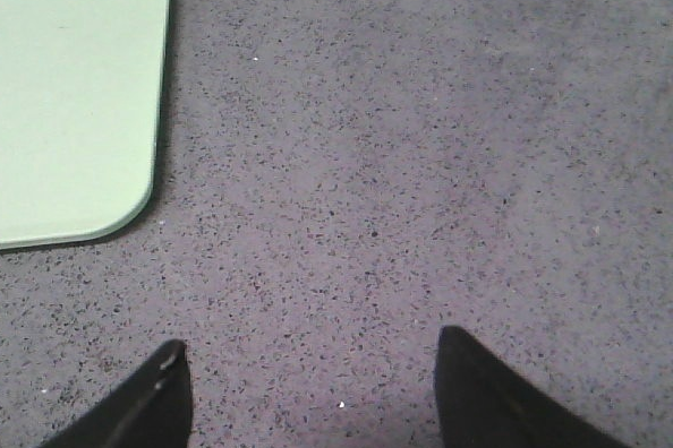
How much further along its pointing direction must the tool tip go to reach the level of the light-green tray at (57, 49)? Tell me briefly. About 12.7 in.
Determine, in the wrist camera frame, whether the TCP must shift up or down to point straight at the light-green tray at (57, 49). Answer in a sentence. The answer is up.
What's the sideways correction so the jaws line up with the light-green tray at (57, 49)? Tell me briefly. 7.3 in to the left, more or less.
